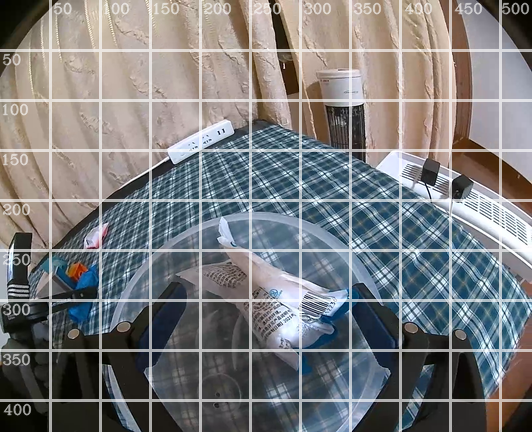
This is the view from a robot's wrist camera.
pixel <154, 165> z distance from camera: 50 centimeters
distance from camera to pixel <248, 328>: 15 centimeters
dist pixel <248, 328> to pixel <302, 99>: 56 centimeters
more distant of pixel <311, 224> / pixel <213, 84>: pixel <213, 84>
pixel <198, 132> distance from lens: 49 centimeters
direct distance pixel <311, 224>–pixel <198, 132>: 46 centimeters
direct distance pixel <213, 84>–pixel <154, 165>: 28 centimeters
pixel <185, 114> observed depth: 45 centimeters
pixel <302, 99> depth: 49 centimeters
